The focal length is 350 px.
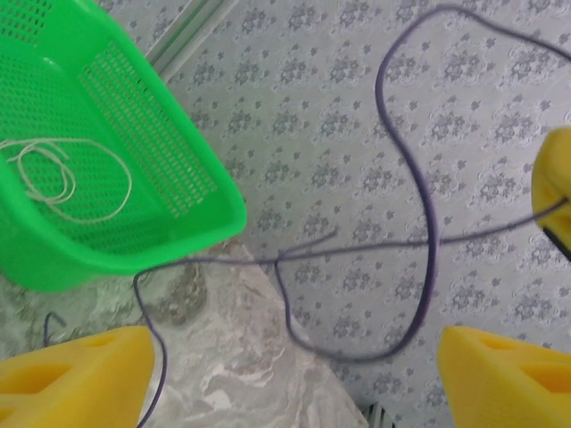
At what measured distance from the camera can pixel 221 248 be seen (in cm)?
51.4

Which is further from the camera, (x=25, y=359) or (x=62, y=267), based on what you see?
(x=62, y=267)

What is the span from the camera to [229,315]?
438mm

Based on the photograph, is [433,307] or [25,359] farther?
[433,307]

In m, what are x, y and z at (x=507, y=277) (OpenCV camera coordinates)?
(0.325, 0.095, 0.519)

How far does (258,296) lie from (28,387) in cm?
45.1

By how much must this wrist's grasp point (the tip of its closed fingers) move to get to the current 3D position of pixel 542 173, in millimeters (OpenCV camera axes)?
(76, -48, 13)

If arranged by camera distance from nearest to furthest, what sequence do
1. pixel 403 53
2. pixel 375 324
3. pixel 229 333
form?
pixel 229 333 < pixel 403 53 < pixel 375 324

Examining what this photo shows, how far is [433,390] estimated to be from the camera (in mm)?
571

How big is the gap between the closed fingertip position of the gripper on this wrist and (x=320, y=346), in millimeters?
574

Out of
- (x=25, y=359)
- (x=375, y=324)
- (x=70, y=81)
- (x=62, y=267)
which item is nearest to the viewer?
(x=25, y=359)

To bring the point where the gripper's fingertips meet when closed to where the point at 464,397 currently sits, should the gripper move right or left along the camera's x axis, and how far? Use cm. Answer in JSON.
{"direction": "right", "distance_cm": 3.9}

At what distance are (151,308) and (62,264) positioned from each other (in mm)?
135

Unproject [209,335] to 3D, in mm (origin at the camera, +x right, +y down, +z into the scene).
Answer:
(-90, 135, 389)

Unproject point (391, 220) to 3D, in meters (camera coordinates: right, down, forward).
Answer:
(0.164, 0.010, 0.566)

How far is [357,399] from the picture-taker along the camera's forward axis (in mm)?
615

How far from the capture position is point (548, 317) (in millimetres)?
507

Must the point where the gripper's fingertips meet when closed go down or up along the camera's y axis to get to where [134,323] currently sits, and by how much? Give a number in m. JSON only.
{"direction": "down", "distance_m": 0.067}

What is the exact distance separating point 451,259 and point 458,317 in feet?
0.310

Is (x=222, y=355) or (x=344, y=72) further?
(x=344, y=72)

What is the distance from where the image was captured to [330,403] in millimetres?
491

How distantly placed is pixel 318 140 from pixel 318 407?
0.403 m

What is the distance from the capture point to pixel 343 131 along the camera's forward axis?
575 millimetres

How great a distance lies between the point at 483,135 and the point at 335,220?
0.256 m

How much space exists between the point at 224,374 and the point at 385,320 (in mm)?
314

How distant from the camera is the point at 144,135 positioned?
0.450 m

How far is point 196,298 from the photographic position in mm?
410
